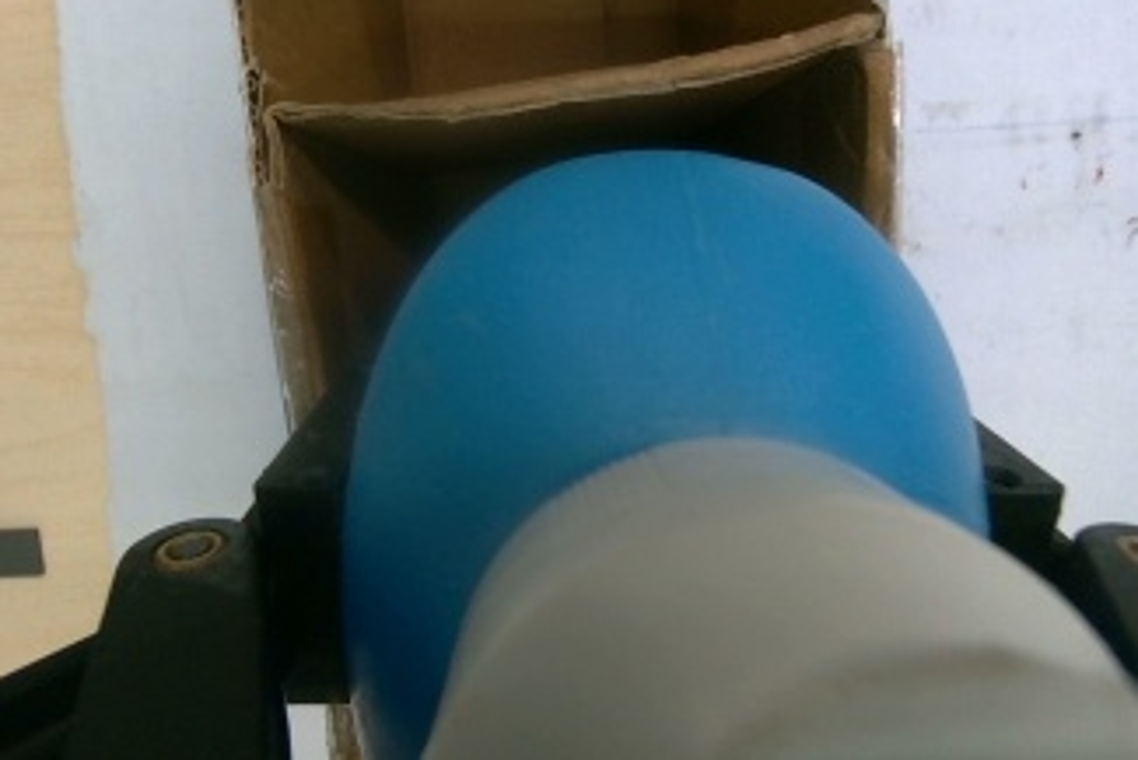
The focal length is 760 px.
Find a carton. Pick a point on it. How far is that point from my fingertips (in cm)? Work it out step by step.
Where the fingertips would meet: pixel (611, 405), depth ≈ 11.4 cm
Carton: pixel (467, 57), depth ≈ 27.2 cm
Ahead = object depth - fingertip depth = 27.2 - 11.4 = 15.8 cm
Right of the fingertips ≈ -3.8 cm
Down from the fingertips ≈ -11.4 cm
Distance = √(ahead² + right² + down²) = √(15.8² + (-3.8)² + (-11.4)²) = 19.9 cm
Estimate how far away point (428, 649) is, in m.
0.077
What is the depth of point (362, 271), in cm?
16.3
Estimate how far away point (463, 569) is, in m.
0.076
